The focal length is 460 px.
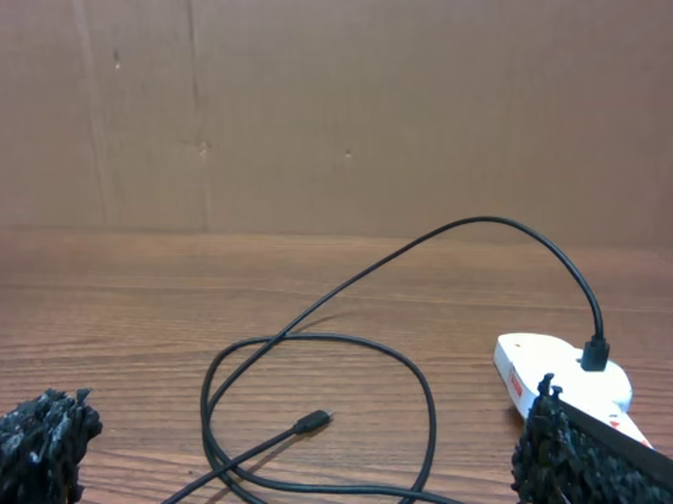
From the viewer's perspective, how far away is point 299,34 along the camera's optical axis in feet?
1.745

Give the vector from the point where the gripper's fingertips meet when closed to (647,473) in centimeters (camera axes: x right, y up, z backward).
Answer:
(5.0, 0.3, 2.8)

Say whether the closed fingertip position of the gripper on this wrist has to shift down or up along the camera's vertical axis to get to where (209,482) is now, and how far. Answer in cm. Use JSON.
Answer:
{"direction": "down", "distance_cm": 11.2}

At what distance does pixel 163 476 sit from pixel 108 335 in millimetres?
177

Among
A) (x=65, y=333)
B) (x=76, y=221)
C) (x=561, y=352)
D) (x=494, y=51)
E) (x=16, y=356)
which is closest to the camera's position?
(x=561, y=352)

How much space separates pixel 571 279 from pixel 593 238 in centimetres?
12.7

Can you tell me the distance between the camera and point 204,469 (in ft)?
0.953

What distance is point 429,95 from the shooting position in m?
0.559

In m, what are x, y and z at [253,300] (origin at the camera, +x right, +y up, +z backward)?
(-0.089, -0.051, -0.478)

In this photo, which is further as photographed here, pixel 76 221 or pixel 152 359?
pixel 76 221

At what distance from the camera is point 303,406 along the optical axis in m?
0.344

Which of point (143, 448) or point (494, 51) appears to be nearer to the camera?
point (143, 448)

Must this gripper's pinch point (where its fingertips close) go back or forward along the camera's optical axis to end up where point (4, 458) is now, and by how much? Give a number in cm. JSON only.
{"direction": "back", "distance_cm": 2.8}

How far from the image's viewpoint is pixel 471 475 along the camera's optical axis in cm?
29.8

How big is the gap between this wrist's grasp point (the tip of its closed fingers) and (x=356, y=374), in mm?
294

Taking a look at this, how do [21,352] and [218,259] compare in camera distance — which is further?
[218,259]

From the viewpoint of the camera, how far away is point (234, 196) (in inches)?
24.26

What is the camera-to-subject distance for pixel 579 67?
0.544m

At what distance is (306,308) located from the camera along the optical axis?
1.535 feet

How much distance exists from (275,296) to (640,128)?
48.5 cm

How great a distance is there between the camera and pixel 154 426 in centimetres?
32.0

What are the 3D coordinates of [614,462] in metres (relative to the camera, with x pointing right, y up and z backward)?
(0.042, -0.032, -0.072)

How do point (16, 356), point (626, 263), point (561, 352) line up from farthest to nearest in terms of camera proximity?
point (626, 263)
point (16, 356)
point (561, 352)

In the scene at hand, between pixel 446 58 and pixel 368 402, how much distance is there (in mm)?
407

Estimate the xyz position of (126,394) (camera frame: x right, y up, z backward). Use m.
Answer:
(-0.165, -0.112, -0.347)

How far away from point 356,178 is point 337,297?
0.611 feet

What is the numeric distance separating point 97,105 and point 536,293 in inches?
22.85
